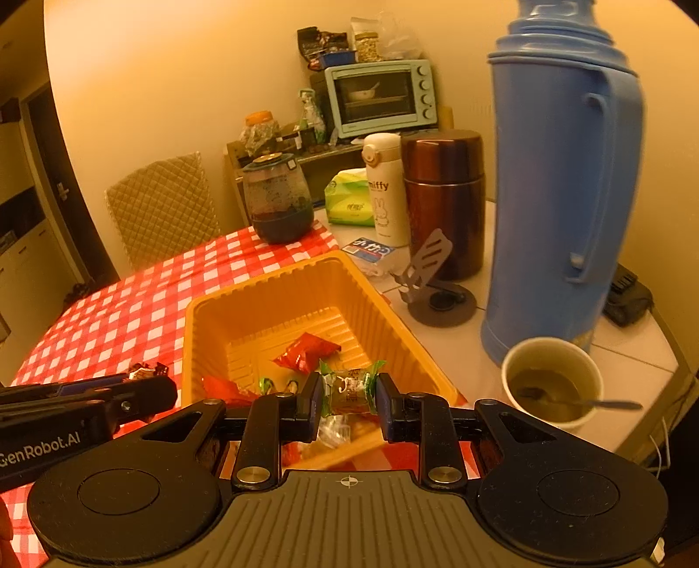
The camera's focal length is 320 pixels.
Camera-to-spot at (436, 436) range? 7.2 centimetres
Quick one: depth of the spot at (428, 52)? 104.0 centimetres
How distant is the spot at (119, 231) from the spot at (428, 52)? 146.4 centimetres
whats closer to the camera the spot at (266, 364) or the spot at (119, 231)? the spot at (266, 364)
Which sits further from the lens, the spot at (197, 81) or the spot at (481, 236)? the spot at (197, 81)
